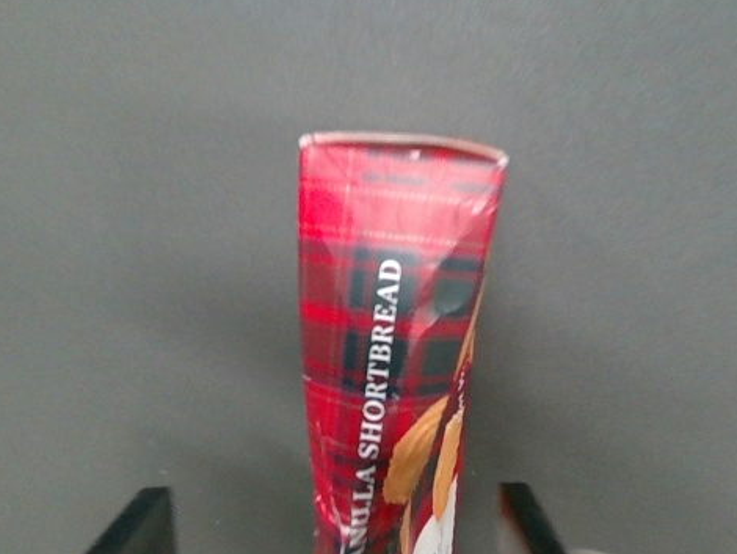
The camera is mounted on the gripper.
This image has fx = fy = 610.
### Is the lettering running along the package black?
No, the lettering is white.

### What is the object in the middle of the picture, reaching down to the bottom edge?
It is a red tartan box of vanilla shortbread.

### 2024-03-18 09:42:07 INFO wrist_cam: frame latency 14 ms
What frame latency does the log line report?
14 ms

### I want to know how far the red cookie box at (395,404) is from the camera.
Somewhere near 13.3 centimetres.

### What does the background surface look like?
It is a plain, dark grey surface.

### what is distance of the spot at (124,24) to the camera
22.0 centimetres from the camera.

